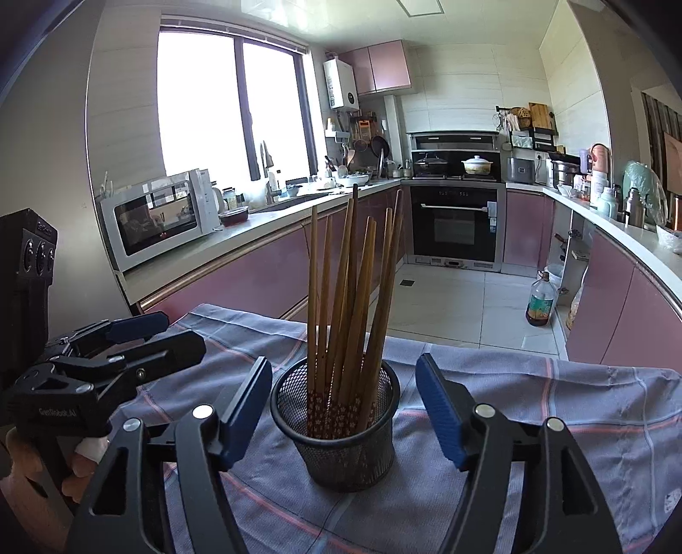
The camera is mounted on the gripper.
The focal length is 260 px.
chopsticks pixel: <347, 298>
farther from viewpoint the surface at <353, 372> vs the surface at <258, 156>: surface at <258, 156>
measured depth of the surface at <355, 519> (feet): 0.5
